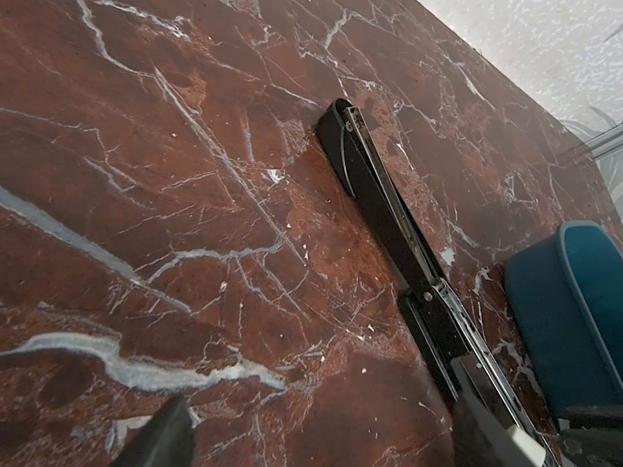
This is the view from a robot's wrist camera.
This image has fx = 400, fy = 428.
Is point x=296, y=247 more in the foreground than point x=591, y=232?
Yes
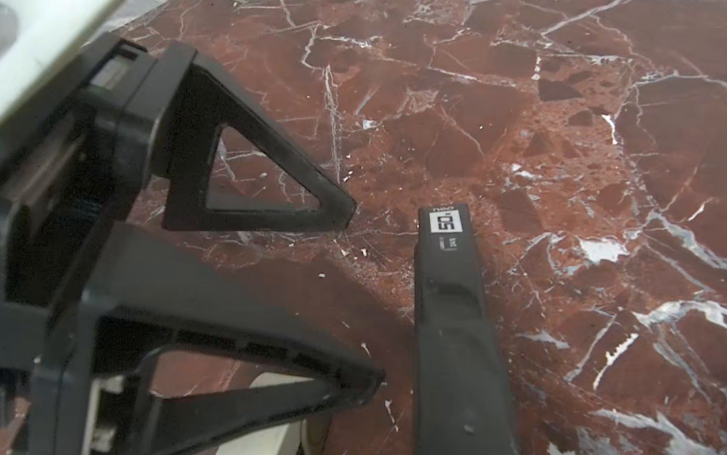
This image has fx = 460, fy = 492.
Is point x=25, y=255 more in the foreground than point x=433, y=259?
Yes
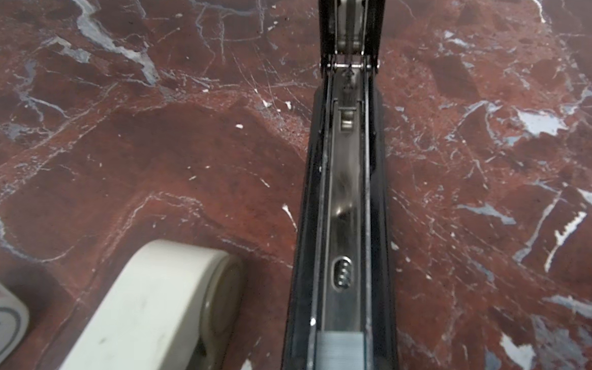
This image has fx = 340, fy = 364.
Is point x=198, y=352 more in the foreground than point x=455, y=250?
Yes
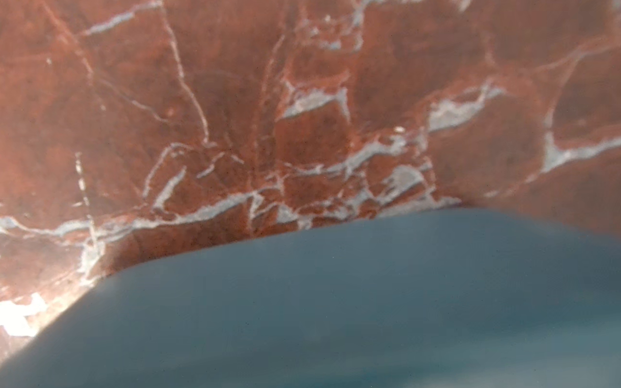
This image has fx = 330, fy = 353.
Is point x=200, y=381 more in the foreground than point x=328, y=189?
Yes
